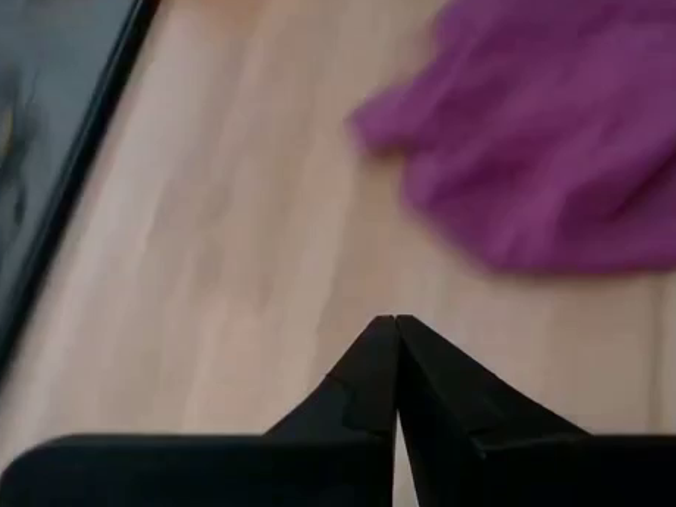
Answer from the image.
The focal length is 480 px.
I'd like the distance from the camera to point (227,140). In cm, please. Format: JSON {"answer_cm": 40.3}
What distance separates point (184,274) from the camera? In cm, please. Format: JSON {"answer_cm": 36.9}
Give me the depth of point (84,81). In cm, please. Format: JSON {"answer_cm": 49.2}
Figure out the depth difference between point (282,144) and the closer point (379,116)
In cm, please. Format: JSON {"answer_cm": 5.3}
